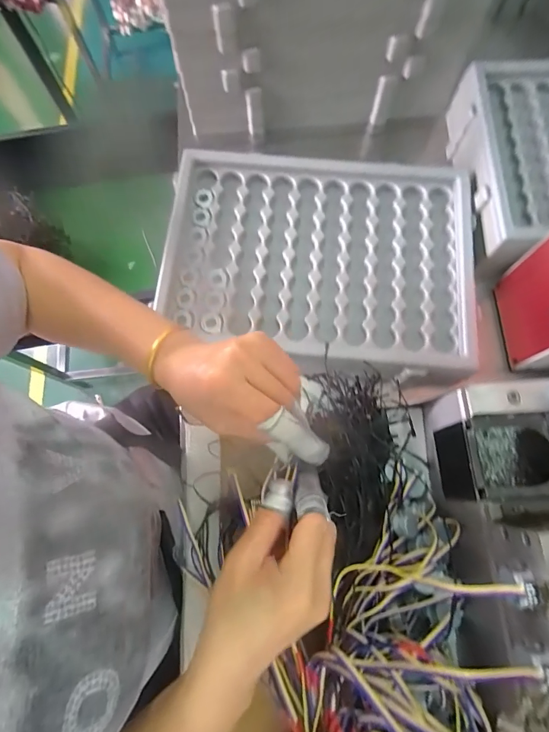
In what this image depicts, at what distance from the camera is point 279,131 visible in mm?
612

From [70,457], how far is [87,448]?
0.042 feet

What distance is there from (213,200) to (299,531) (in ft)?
1.47

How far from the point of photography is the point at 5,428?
8.12 inches

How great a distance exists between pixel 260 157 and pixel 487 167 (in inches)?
11.94

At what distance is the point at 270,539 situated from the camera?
225 mm

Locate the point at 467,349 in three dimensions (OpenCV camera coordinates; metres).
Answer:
(0.231, -0.020, 0.447)

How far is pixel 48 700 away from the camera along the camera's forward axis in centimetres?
17.8

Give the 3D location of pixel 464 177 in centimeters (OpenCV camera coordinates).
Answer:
(26.2, -26.0, 51.5)

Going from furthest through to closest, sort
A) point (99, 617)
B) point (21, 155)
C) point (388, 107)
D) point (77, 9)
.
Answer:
point (77, 9)
point (21, 155)
point (388, 107)
point (99, 617)

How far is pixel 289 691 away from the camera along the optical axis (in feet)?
1.03

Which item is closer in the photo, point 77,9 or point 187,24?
point 187,24

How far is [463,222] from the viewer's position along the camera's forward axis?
1.675 feet

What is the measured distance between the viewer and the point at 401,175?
0.52m

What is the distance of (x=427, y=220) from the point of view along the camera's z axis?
0.51 metres

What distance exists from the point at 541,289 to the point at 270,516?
0.39 m

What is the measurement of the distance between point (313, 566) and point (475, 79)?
25.87 inches

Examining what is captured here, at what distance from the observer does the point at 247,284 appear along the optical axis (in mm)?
482

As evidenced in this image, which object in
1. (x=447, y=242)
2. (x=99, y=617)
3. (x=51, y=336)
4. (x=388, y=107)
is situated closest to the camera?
(x=99, y=617)

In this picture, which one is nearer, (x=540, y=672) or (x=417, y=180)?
(x=540, y=672)

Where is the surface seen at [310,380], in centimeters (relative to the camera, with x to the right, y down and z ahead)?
(4.2, 1.7, 43.9)

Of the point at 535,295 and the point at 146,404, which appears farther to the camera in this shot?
the point at 146,404

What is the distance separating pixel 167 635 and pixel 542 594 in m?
0.34
